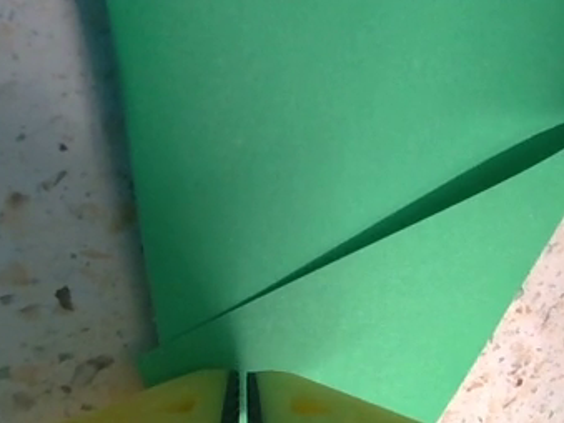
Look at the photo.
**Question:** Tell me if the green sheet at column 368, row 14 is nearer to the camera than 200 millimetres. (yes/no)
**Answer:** Yes

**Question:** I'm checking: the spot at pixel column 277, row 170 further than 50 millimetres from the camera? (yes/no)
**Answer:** Yes

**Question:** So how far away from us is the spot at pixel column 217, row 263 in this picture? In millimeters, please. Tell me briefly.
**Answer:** Somewhere near 90 millimetres.

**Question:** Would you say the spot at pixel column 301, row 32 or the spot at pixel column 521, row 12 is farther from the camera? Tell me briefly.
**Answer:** The spot at pixel column 521, row 12 is deeper.

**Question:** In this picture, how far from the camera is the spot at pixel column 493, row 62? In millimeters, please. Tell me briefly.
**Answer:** Maybe 106 millimetres.

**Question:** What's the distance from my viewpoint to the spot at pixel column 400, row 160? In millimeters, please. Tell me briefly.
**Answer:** That's 102 millimetres.

